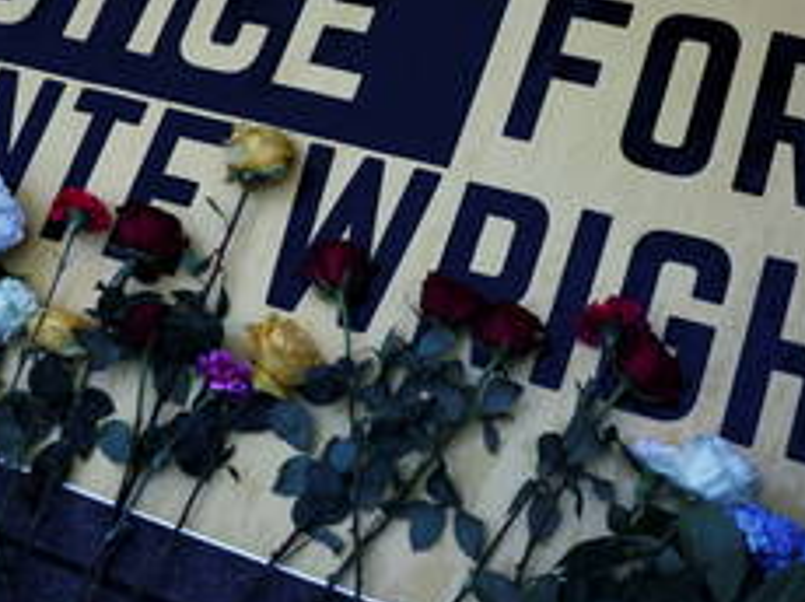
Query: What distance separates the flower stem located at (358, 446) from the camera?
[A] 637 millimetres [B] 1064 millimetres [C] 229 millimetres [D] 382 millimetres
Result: B
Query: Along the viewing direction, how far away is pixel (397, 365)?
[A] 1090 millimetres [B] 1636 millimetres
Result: A
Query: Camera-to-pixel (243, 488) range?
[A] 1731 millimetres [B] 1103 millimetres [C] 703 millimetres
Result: B
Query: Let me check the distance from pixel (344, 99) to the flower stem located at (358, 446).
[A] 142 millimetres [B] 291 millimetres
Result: B
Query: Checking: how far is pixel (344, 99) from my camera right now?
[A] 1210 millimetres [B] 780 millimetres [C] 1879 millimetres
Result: A
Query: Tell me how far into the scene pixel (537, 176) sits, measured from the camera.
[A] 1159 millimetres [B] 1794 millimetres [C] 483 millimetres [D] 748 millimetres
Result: A
